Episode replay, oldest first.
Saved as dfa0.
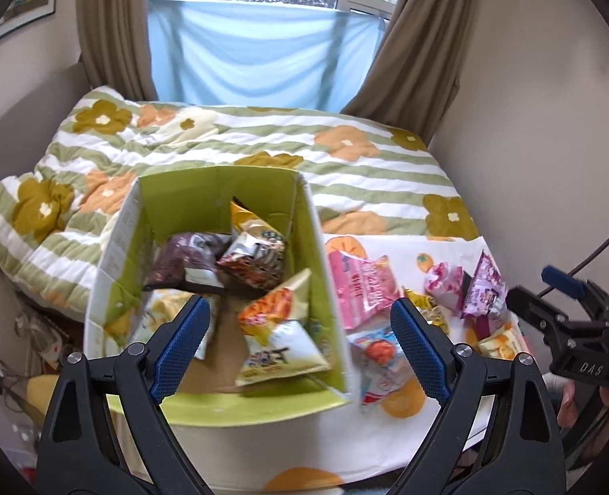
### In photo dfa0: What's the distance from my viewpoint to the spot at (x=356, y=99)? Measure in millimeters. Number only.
1148

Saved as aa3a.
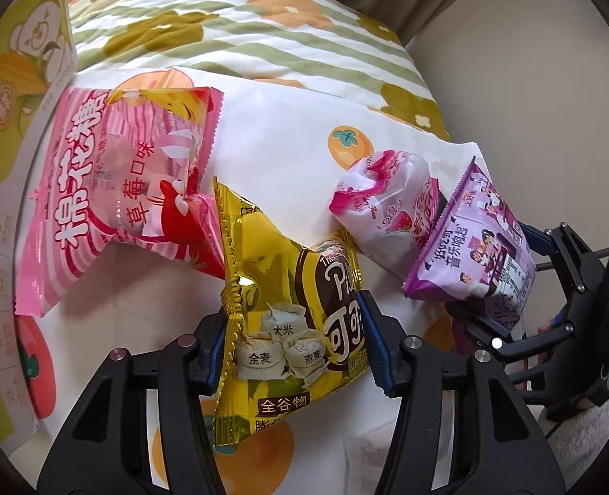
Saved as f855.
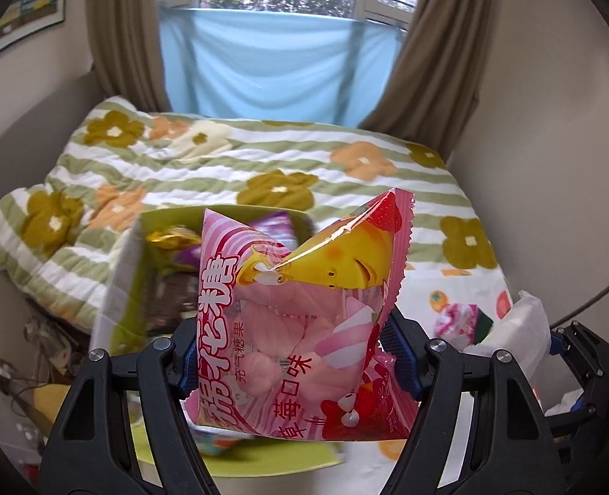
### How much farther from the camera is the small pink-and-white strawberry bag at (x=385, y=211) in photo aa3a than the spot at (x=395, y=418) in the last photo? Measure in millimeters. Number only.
51

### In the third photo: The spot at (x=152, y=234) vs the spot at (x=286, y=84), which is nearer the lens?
spot at (x=152, y=234)

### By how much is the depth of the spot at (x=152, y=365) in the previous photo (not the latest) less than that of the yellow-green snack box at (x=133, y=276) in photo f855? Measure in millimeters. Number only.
207

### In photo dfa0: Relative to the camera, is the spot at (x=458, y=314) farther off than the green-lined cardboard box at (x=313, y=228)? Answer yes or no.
yes

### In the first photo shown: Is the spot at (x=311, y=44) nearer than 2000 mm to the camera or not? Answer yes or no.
yes

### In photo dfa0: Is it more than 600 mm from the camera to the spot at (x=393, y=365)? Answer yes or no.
no

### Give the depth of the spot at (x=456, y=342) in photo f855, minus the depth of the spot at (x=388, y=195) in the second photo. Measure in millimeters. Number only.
216

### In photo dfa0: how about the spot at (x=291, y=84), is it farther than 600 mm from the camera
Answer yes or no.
yes

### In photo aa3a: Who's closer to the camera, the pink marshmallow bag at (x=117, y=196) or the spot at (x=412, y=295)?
pink marshmallow bag at (x=117, y=196)

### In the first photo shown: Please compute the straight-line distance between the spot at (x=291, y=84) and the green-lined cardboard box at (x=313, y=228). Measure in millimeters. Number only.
1319

